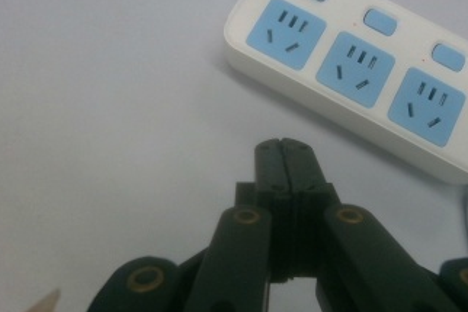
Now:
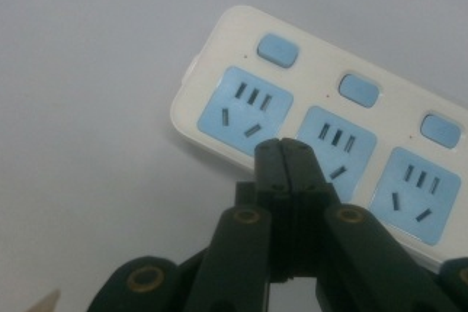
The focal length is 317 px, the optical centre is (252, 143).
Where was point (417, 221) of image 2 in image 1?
[429, 126]
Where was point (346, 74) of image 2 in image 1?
[370, 9]
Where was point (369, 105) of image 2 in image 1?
[389, 33]
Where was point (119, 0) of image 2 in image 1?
out of view
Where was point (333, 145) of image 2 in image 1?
[359, 63]
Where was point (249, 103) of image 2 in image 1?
[289, 26]
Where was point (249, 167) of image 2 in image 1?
[288, 76]
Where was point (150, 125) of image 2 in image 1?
[199, 53]
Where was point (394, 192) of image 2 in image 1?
[409, 102]
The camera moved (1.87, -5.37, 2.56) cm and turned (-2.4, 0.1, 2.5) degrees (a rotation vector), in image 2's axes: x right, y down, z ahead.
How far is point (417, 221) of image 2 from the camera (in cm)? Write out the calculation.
In image 1: (429, 126)
Lens distortion: small
With the camera's turn undone = (429, 126) rotated by (2.4, -0.1, -2.5) degrees = (428, 105)
Shift in y = 105 - 221 = -116 px
Pixels from centre = 105 - 143 = -38 px
Depth = (focal length * move down - pixels from centre * move ahead) / shift = (317 * (-5.37) - (-38) * 2.56) / (-116) = (-1702.29 - (-97.28)) / (-116) = -1605.01 / (-116) = 13.8 cm
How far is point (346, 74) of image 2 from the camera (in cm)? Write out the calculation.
In image 1: (370, 9)
Lens distortion: small
With the camera's turn undone = (370, 9) rotated by (2.4, -0.1, -2.5) degrees = (365, -12)
Shift in y = -12 - 74 = -86 px
Pixels from centre = -12 - 143 = -155 px
Depth = (focal length * move down - pixels from centre * move ahead) / shift = (317 * (-5.37) - (-155) * 2.56) / (-86) = (-1702.29 - (-396.8)) / (-86) = -1305.49 / (-86) = 15.2 cm
